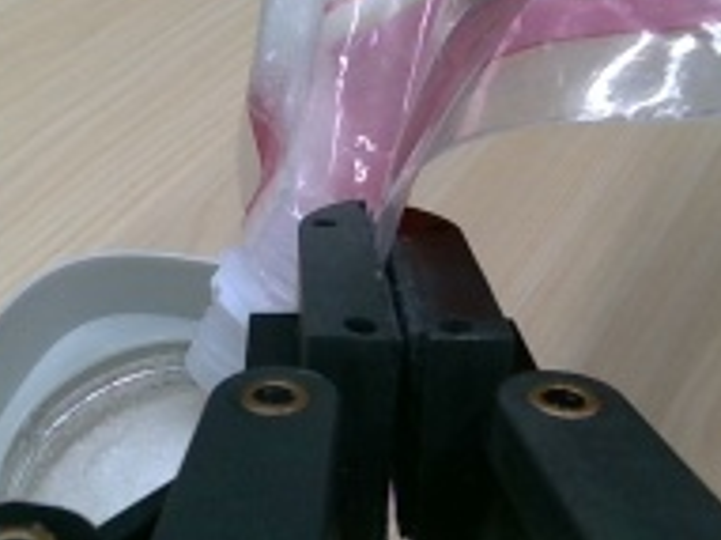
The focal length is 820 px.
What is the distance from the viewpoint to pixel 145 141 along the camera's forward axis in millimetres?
360

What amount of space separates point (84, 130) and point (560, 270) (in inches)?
8.57

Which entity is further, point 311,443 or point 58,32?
point 58,32

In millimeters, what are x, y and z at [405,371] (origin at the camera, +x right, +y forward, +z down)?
(5, 89, 11)

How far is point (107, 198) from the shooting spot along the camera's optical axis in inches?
13.14

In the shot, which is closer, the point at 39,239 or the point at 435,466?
the point at 435,466

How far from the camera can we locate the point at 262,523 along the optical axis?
0.060 metres

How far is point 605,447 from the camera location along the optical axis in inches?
2.77

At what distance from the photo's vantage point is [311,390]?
7.7cm

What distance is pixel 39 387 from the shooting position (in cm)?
16.0

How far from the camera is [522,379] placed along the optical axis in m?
0.081

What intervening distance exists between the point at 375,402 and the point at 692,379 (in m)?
0.211

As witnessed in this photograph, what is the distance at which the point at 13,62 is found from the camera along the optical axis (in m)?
0.409

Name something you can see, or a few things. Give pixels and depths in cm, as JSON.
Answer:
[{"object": "container", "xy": [92, 447], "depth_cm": 16.4}]

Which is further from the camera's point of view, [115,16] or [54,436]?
[115,16]

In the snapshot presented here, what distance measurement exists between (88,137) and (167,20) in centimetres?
10.4

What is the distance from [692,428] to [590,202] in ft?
0.345

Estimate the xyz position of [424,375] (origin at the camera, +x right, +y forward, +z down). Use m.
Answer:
(0.006, 0.085, 0.011)
